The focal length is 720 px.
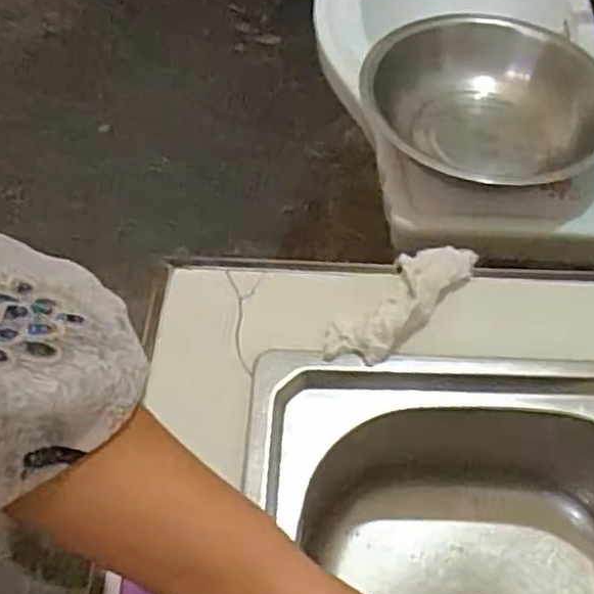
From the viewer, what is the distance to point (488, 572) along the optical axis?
0.69m

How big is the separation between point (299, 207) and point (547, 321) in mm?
1407

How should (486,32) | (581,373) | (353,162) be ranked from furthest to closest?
(353,162)
(486,32)
(581,373)

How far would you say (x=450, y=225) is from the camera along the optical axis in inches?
29.57

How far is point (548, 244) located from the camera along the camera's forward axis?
738 mm

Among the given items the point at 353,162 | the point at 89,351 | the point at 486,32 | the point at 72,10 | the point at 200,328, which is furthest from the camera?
the point at 72,10

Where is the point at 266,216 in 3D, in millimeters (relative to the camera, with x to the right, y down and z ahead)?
(-86, -239, 2142)

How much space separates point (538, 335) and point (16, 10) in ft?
7.05

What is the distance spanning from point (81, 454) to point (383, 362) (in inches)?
12.60

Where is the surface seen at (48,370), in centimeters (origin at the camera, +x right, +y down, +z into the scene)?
(-10.8, 3.2, 33.6)

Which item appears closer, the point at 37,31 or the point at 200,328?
the point at 200,328

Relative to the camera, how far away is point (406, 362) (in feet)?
2.03

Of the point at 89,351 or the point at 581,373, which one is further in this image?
the point at 581,373

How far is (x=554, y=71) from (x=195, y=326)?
488 millimetres

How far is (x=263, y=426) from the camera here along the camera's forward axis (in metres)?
0.59

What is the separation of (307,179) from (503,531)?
1433mm

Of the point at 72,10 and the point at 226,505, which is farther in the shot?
the point at 72,10

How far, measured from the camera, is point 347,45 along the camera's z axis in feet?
3.80

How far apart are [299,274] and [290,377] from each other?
0.11 m

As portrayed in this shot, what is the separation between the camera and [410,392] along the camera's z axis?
61.8 centimetres

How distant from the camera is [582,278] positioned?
0.67 metres

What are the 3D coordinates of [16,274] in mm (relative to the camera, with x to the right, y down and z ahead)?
(-140, -12, 387)

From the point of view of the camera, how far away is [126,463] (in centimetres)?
37.2
